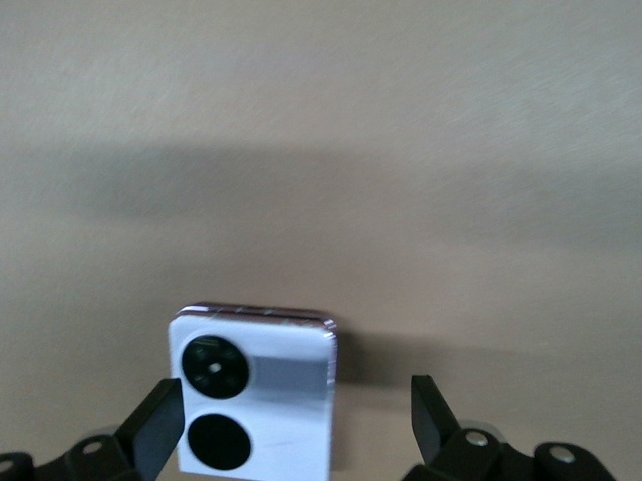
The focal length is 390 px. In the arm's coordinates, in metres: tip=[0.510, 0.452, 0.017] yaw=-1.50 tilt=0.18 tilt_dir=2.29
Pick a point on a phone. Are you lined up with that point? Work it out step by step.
Phone: at (255, 366)
Where the gripper would land: (297, 383)
Offset right in the picture ~ -0.016 m
Offset up in the picture ~ 0.010 m
Picture right, in the arm's axes = (cos(yaw), sin(yaw)) = (cos(-1.50), sin(-1.50)) = (0.071, -0.997)
Picture up, in the arm's axes = (-sin(yaw), cos(yaw)) = (0.997, 0.071)
Move = offset right * picture right + offset up * picture up = -0.016 * (0.071, -0.997) + 0.010 * (0.997, 0.071) = (0.009, 0.017) m
New position = tip + move = (0.510, 0.452) + (0.009, 0.017) = (0.519, 0.469) m
Length of the move = sqrt(0.009**2 + 0.017**2) = 0.019 m
Lined up (within 0.02 m)? 0.019 < 0.02, so yes
